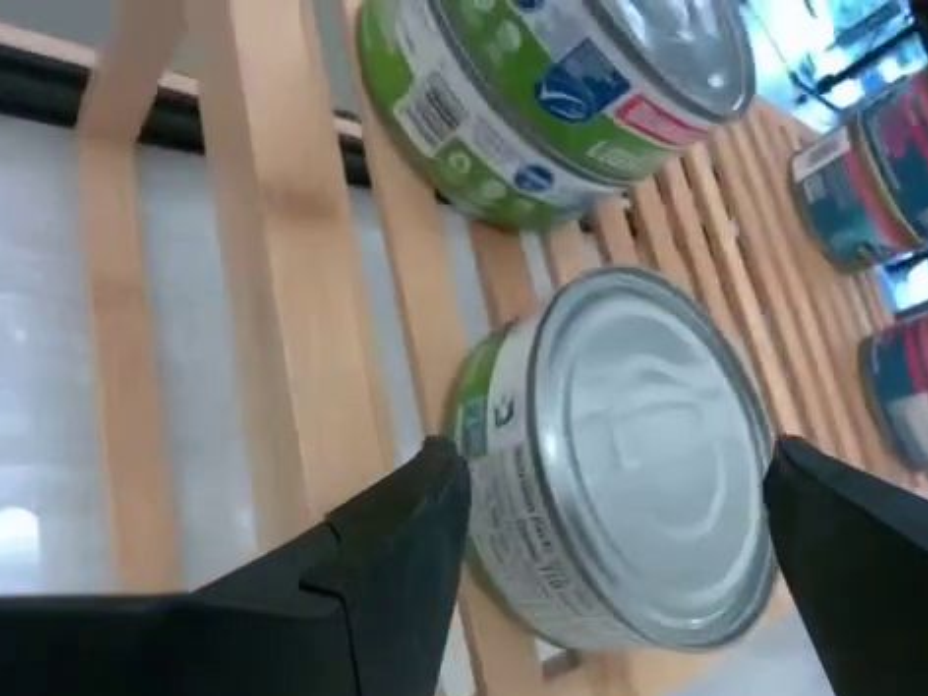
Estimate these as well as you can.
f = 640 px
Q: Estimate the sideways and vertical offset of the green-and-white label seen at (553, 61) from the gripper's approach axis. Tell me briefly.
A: Move the gripper 0.4 inches left and 2.7 inches up.
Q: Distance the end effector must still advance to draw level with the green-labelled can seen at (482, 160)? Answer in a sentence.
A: In the pointing direction, the distance still to close between the jaws and the green-labelled can seen at (482, 160) is 2.4 inches.
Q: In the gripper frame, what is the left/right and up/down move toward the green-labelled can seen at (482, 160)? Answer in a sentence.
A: Before approaching the green-labelled can seen at (482, 160), the arm must first move 1.1 inches left and 1.9 inches up.
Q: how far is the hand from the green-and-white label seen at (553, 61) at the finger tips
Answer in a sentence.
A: The green-and-white label seen at (553, 61) sits 3.3 inches from the gripper's fingertips.
